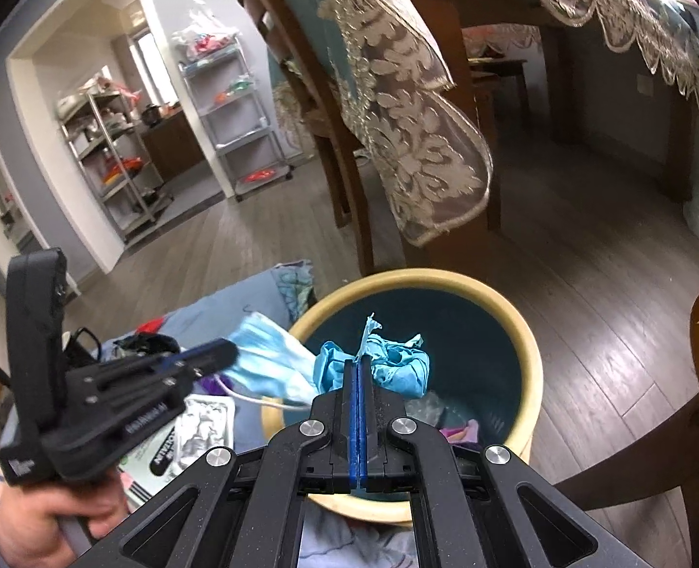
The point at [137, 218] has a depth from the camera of 206cm.
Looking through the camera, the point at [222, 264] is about 108cm away.
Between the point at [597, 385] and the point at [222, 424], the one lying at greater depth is the point at [597, 385].
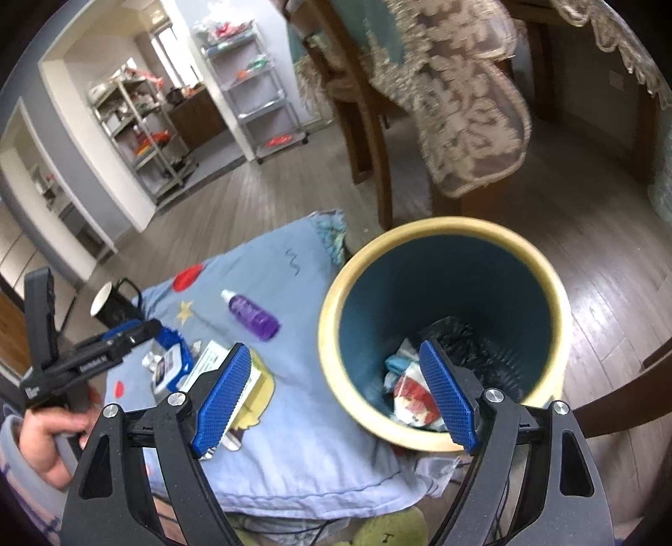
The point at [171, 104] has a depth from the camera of 233cm.
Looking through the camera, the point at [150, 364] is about 31cm away.
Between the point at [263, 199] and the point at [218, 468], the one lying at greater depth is the point at [263, 199].
